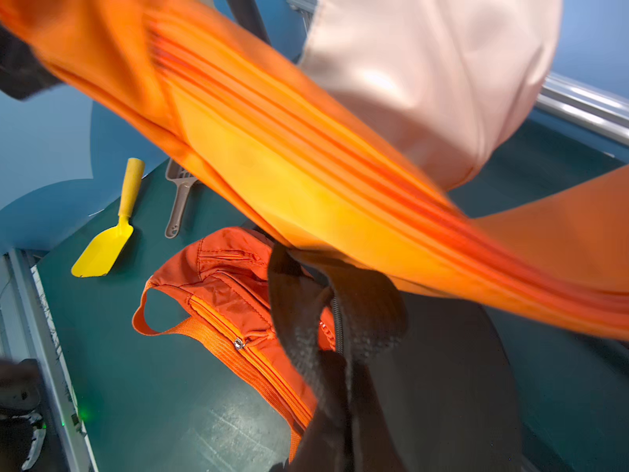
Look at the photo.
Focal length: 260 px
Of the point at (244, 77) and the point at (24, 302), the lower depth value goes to the point at (244, 77).
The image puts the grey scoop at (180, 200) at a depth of 48.5 centimetres.
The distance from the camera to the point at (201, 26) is 7.4 centimetres.
